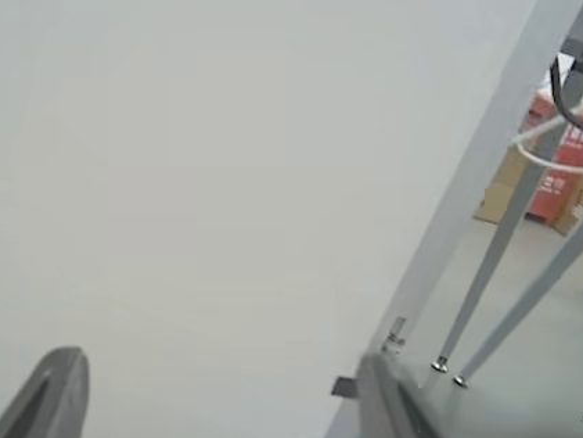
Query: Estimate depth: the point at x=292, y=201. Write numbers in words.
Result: Fifty centimetres.
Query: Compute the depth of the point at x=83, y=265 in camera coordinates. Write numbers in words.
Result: Forty-eight centimetres.
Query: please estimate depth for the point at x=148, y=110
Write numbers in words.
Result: Forty-four centimetres.
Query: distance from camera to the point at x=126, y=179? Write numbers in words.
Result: Forty-six centimetres.
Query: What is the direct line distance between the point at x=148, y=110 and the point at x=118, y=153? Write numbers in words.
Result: Three centimetres.
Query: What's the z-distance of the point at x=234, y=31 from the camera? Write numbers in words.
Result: Forty-four centimetres.
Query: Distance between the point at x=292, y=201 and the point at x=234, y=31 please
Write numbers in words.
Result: Twelve centimetres.
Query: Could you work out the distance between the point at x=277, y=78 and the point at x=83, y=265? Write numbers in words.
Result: Nineteen centimetres.
